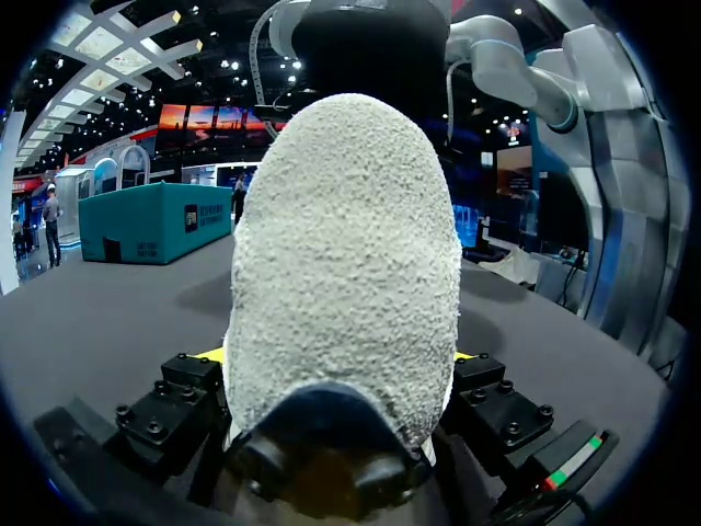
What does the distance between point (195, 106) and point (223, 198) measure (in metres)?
5.838

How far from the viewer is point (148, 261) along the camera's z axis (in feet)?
0.996

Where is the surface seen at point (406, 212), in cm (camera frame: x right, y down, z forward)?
(1.6, -1.3, 5.7)

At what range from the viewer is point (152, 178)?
400.8 centimetres

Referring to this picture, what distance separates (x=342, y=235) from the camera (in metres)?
0.054

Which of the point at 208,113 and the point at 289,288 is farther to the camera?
the point at 208,113

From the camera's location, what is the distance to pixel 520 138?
3.222 meters

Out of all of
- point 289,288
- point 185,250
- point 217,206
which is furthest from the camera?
point 217,206

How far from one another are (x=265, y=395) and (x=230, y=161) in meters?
5.733

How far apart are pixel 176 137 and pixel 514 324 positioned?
6422 mm

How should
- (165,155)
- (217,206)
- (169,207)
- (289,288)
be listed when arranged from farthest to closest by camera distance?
(165,155), (217,206), (169,207), (289,288)

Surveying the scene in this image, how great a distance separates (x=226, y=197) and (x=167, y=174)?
5664 mm

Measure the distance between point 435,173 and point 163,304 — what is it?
0.872ft

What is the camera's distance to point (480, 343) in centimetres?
16.6

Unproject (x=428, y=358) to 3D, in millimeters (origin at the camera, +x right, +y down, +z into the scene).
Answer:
(21, 24, 52)

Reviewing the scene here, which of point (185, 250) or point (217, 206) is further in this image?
point (217, 206)

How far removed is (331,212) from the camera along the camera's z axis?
0.055m

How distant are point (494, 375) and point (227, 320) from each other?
0.201 metres

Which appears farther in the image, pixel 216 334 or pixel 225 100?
pixel 225 100

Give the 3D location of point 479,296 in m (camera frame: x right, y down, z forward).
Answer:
(0.185, 0.046, 0.274)

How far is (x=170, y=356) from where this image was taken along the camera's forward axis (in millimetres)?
122

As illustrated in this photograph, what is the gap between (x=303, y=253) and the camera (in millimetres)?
53

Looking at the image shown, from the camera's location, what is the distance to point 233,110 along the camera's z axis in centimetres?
419.4
